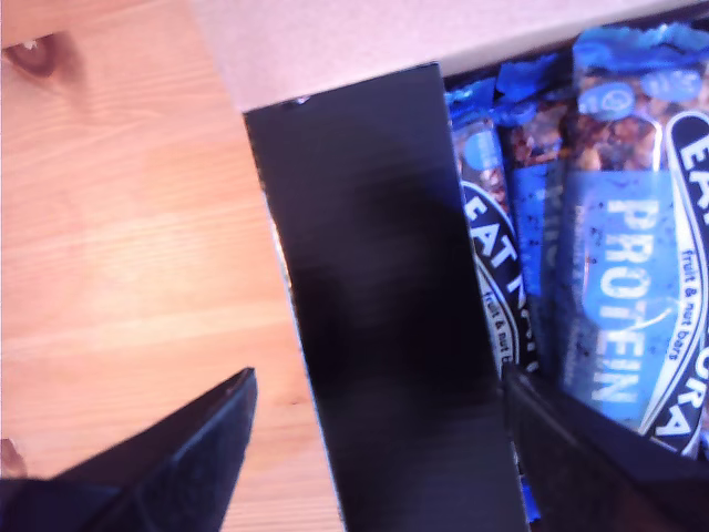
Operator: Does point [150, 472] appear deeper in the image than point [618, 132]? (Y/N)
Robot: N
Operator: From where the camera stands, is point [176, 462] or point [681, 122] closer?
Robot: point [176, 462]
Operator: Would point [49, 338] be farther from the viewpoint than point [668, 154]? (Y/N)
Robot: Y
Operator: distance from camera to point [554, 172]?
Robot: ~14.3 centimetres
